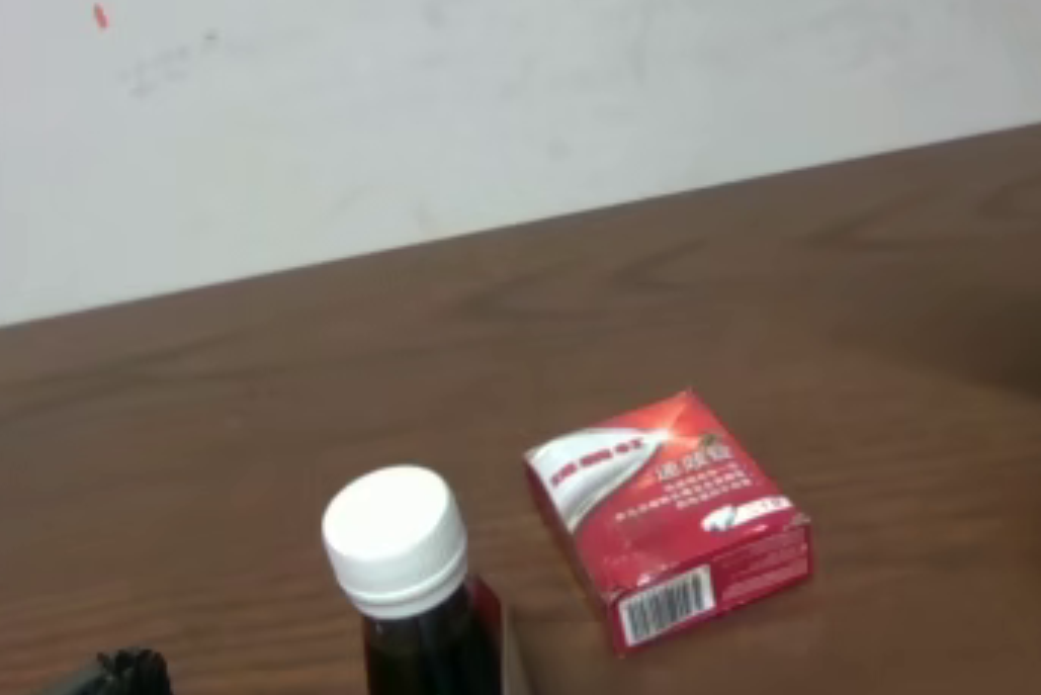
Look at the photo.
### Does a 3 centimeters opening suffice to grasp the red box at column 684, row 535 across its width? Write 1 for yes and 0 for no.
0

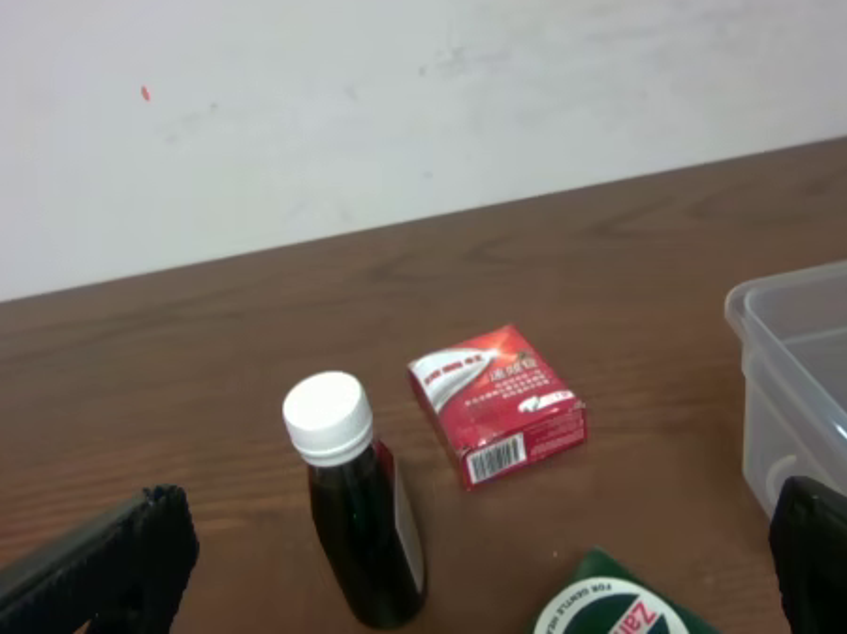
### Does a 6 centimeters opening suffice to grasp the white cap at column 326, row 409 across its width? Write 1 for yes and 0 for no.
1

